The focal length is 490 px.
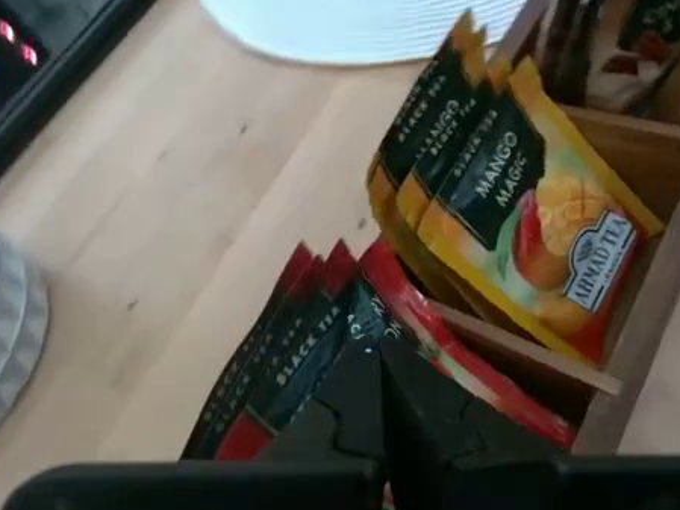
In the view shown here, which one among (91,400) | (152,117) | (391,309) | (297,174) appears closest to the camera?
(391,309)

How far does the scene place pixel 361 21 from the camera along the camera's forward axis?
0.954 feet

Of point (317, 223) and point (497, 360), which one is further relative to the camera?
point (317, 223)

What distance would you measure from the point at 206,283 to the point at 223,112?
0.12 m

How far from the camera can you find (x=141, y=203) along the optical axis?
26.9 centimetres

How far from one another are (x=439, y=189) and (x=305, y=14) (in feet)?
0.72

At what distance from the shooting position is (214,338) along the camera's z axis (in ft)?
0.69

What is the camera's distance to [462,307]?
0.15m

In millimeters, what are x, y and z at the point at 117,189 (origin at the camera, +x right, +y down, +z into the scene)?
(-130, -38, 281)

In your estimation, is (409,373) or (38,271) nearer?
(409,373)

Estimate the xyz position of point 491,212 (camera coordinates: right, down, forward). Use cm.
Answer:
(4.4, -1.2, 14.4)

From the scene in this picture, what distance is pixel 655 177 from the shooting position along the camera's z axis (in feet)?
0.51

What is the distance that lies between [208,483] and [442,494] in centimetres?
3.8

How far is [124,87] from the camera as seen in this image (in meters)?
0.34

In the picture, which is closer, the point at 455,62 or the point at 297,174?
the point at 455,62

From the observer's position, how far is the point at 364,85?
10.46 inches

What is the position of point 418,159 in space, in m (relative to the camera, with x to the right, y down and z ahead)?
(0.022, -0.027, 0.142)

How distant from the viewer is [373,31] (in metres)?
0.28

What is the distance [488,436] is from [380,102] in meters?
0.22

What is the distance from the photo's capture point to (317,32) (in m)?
0.30

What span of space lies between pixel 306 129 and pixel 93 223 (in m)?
0.13

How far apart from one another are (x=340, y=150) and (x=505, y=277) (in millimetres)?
129

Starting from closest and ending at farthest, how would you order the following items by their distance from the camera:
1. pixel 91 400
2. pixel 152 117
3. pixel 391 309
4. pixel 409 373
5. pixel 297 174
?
1. pixel 409 373
2. pixel 391 309
3. pixel 91 400
4. pixel 297 174
5. pixel 152 117
